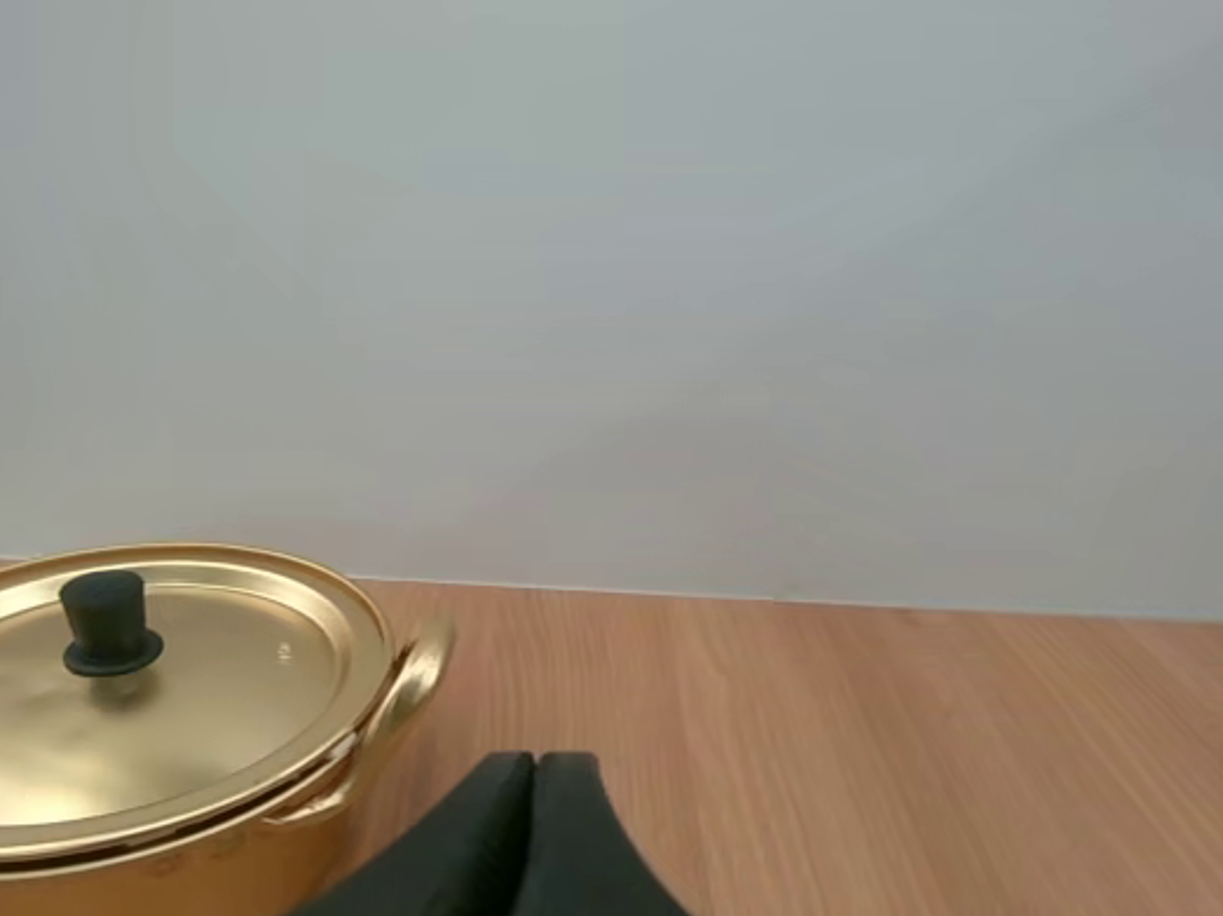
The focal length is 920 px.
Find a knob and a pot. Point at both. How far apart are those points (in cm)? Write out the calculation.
Knob: at (111, 638), depth ≈ 26.6 cm
Pot: at (132, 739), depth ≈ 24.7 cm
Difference in the image plane ≈ 3.1 cm
Depth difference = 26.6 - 24.7 = 1.9 cm
Total distance = √(difference in the image plane² + depth difference²) = √(3.1² + 1.9²) = 3.6 cm
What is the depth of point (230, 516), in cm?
47.6
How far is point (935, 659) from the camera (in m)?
0.470
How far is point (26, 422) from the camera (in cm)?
44.8
